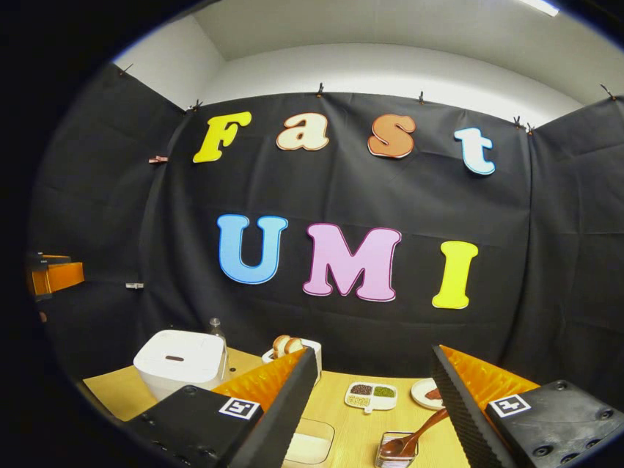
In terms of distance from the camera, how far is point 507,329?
68.0cm

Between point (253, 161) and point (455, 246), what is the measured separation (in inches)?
37.40

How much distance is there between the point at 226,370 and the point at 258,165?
875 mm

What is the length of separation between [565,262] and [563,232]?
15.2 cm

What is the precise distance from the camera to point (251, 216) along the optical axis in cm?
96.1

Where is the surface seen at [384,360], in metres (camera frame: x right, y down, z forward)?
(0.261, 0.579, 0.784)

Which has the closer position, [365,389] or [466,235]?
[365,389]

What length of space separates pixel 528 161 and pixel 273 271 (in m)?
1.382

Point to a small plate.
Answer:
[420,392]

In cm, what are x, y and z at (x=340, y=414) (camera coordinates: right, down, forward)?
(3.3, 56.0, 46.2)

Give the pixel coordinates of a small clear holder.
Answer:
(394, 463)

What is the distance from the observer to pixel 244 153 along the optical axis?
0.983 m

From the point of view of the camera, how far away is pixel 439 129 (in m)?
0.877

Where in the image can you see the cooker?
[180, 362]

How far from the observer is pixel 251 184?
0.968 meters

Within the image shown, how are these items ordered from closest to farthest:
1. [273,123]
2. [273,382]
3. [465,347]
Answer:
[273,382] < [465,347] < [273,123]

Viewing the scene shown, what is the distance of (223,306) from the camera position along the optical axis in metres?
0.927

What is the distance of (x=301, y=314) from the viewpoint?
0.887 m

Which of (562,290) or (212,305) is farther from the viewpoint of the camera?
(212,305)

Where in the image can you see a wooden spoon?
(421, 432)

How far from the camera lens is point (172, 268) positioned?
0.896 meters
